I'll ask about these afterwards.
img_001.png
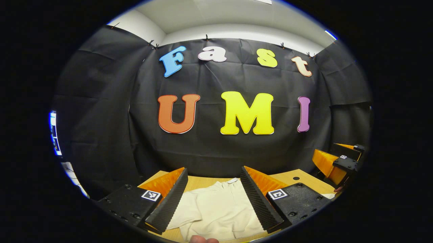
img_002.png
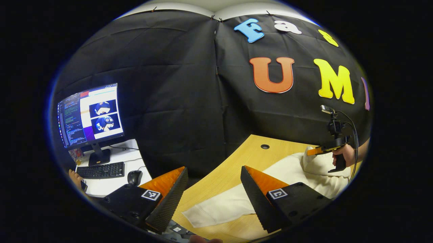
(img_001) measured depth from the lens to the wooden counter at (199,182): 59.0 cm
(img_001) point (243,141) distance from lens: 66.1 cm
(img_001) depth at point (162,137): 68.9 cm
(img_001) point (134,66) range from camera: 61.2 cm
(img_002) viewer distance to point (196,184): 31.9 cm
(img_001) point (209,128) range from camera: 67.8 cm
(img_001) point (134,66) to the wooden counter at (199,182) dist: 116.7 cm
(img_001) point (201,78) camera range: 70.6 cm
